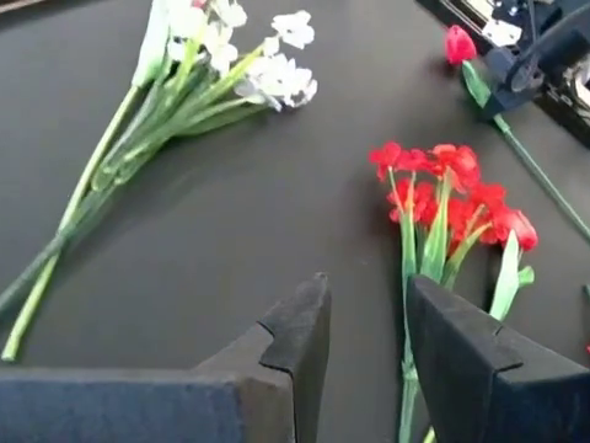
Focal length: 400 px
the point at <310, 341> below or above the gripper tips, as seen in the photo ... Below
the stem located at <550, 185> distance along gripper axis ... 36.5 cm
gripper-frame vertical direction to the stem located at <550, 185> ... Down
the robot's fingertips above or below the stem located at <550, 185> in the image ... Below
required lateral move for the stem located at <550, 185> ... Right
